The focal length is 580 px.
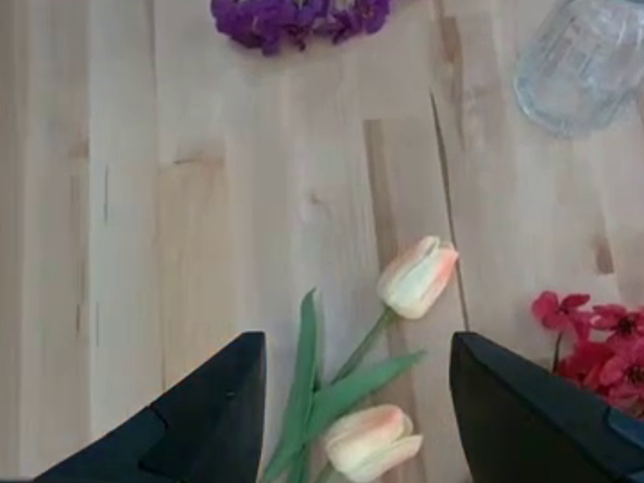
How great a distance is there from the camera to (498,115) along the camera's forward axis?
35.7 centimetres

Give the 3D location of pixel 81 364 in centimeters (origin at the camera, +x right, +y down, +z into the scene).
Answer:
(-14.4, 7.3, 34.3)

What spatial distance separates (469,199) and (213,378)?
11.27 inches

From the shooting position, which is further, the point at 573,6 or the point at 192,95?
the point at 192,95

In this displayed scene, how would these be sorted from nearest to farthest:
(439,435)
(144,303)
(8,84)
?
(439,435), (144,303), (8,84)

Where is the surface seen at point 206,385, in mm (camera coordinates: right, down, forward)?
(-16, 20, 80)

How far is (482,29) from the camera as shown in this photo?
1.219 ft

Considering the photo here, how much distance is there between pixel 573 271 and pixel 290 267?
16.2 centimetres

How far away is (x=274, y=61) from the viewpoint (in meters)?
0.380

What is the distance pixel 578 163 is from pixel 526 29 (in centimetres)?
9.3

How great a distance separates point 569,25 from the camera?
283mm

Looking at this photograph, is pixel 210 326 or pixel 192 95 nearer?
pixel 210 326

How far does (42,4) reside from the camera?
40.9 cm

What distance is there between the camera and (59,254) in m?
0.361

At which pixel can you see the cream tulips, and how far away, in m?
(396,365), 0.317 m

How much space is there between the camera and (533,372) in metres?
0.085

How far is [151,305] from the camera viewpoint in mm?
348

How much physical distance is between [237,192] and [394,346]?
13.3 centimetres
